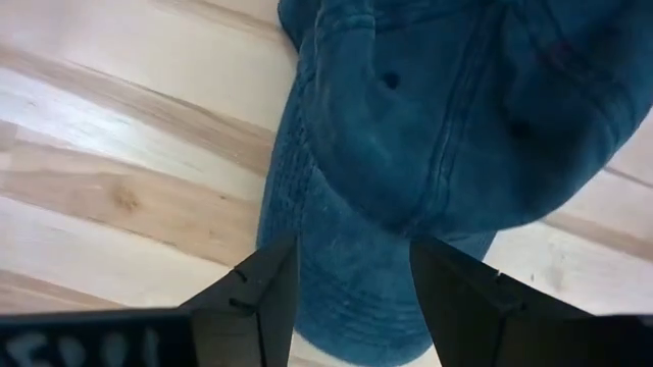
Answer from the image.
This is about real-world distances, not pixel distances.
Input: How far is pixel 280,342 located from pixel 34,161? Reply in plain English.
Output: That's roughly 17.2 cm.
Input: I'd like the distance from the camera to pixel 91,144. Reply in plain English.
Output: That's 16.6 cm.
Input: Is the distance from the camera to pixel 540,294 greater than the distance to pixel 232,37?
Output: No
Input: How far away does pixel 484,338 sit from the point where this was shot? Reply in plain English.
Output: It's about 6.6 cm away.
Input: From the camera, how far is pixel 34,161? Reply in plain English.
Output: Maybe 16.6 cm.
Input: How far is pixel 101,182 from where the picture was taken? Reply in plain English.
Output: Depth: 16.9 cm.
